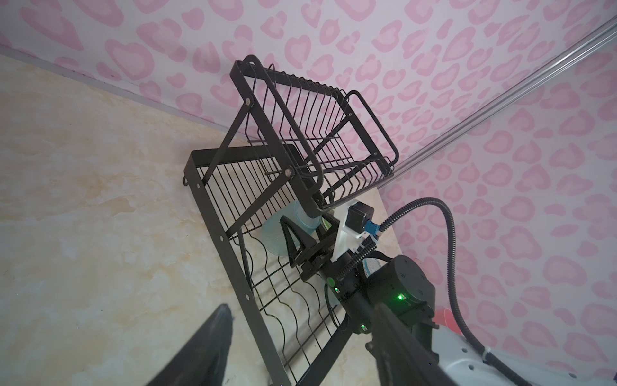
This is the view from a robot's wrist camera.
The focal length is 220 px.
lateral offset of the dish rack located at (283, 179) from the gripper fingers in centimetres? Tell me briefly. Answer: 2.0 centimetres to the left, roughly.
what is distance of the dish rack to the camera
(in centimetres) Tell me briefly. Answer: The dish rack sits about 24.5 centimetres away.
